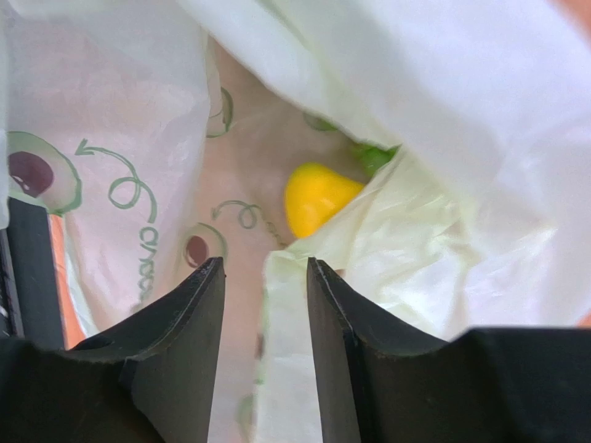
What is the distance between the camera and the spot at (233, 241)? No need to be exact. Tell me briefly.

Approximately 31 centimeters.

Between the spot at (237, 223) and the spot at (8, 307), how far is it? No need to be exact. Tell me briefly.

Close to 18 centimeters.

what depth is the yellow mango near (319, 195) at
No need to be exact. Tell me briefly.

Close to 29 centimeters.

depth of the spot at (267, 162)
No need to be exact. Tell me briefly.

Its depth is about 31 centimeters.

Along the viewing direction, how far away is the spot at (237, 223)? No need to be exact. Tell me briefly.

Estimated at 31 centimeters.

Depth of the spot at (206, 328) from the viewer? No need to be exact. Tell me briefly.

Depth: 11 centimeters.

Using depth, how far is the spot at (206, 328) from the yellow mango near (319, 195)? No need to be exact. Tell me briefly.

Roughly 20 centimeters.

